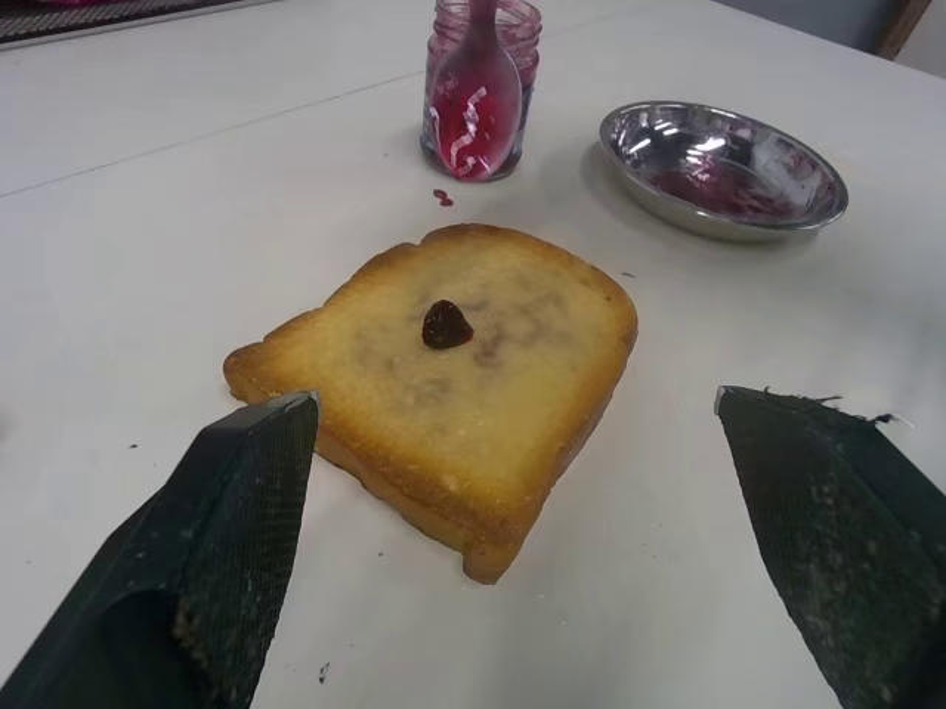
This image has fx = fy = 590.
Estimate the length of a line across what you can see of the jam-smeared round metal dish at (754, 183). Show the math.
True size ≈ 13.4 cm
Endpoints: (600, 140), (845, 209)
Size in pixels = √((845 - 600)² + (209 - 140)²) = 255 px
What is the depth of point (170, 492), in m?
0.066
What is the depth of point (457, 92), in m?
0.283
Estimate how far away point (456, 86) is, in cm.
28.2
